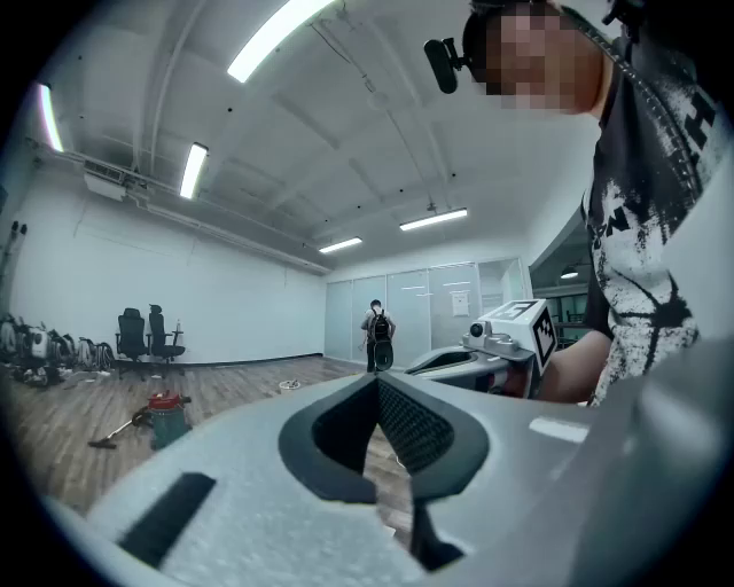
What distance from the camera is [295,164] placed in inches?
102.30

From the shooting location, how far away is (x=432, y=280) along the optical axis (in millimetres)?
3905

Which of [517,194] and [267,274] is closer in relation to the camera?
[517,194]

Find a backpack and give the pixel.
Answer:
[375,336]

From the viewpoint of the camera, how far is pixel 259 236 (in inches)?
139.67

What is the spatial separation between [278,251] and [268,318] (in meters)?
1.753

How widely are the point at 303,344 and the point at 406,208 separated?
4731mm

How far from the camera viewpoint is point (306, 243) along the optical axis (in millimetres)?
4528

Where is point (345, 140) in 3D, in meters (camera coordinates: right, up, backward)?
(-0.450, 2.420, -2.219)

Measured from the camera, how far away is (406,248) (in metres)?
4.365

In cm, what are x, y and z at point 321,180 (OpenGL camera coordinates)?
(-104.6, 222.7, -303.2)

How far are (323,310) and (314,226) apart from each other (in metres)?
2.694

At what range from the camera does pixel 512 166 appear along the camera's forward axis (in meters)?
2.203

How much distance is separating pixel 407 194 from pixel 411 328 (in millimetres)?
3004

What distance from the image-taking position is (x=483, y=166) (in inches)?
94.28

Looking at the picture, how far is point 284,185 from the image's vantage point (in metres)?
3.043

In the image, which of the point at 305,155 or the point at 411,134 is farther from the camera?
the point at 305,155

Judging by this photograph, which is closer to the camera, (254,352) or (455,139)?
(455,139)
